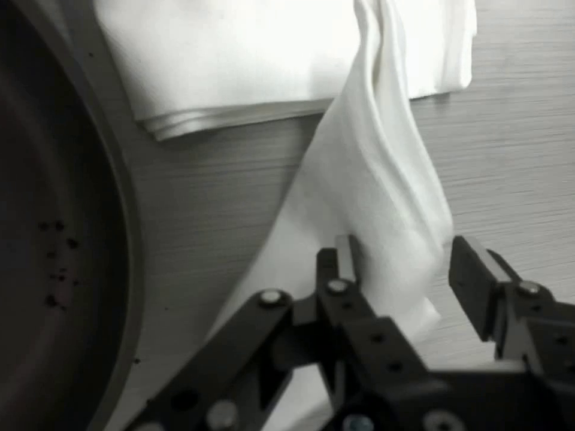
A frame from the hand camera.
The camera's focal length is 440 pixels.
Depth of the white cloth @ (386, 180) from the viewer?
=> 155 millimeters
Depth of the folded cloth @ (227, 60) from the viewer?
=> 213 millimeters
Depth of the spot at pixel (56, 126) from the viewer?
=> 209 millimeters
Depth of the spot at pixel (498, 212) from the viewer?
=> 275 millimeters
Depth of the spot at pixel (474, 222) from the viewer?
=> 273 millimeters
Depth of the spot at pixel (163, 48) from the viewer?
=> 206 millimeters
